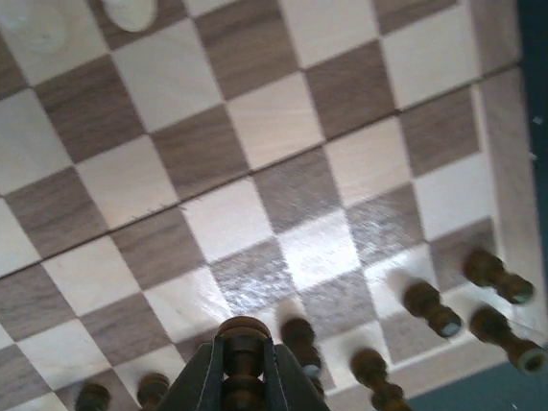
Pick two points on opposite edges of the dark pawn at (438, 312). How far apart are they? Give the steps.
Real size ≈ 2.9 cm
Edges: (407, 288), (459, 329)
Size in the image = √((459 − 407)² + (329 − 288)²) = 66 px
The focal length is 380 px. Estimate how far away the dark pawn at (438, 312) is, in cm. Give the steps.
Distance = focal length × real size / size in the image = 380 × 2.9 / 66 = 16.7 cm
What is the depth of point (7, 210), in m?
0.144
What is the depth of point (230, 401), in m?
0.082
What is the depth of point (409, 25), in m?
0.135
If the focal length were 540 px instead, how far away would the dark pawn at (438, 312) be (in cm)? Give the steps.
Distance = focal length × real size / size in the image = 540 × 2.9 / 66 = 23.7 cm
